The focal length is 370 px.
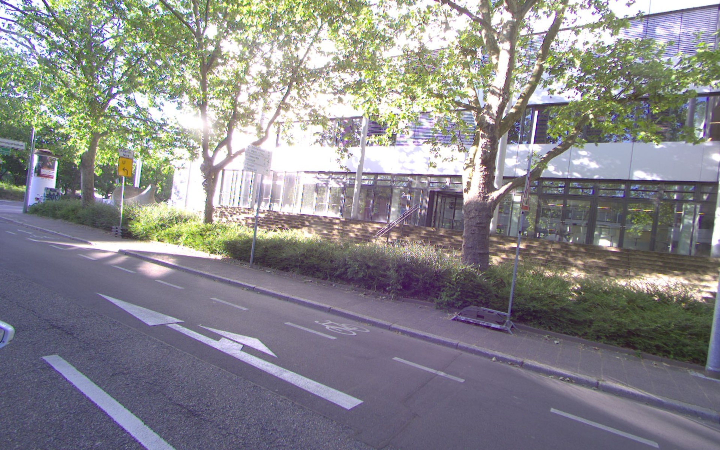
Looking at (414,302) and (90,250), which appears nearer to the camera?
(414,302)

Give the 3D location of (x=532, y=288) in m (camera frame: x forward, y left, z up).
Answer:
(8.08, -3.74, -1.13)

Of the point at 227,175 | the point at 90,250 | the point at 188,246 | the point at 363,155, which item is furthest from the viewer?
the point at 227,175

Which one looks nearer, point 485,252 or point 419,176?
point 485,252

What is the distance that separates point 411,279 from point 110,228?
48.6ft

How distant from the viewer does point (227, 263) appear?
11.6 meters

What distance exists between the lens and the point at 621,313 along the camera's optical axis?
7.11m

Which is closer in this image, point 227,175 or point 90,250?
point 90,250

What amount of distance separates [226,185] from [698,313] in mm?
32737

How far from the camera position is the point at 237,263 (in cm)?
1189

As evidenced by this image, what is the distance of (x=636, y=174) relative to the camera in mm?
17057

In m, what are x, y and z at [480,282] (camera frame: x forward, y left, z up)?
(7.91, -2.55, -0.98)

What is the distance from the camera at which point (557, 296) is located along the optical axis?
762cm

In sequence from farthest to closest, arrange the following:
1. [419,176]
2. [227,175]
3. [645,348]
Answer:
[227,175] → [419,176] → [645,348]

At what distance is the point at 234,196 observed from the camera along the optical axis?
29142 mm

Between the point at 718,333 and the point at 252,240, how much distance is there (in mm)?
11348

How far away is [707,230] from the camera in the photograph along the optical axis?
56.8 feet

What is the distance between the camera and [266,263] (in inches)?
450

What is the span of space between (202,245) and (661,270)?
50.8 ft

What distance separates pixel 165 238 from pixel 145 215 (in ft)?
6.00

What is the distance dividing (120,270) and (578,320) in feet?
33.0

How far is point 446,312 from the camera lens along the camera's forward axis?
8045 millimetres

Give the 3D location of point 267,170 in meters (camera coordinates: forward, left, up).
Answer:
(11.42, 2.90, 1.90)
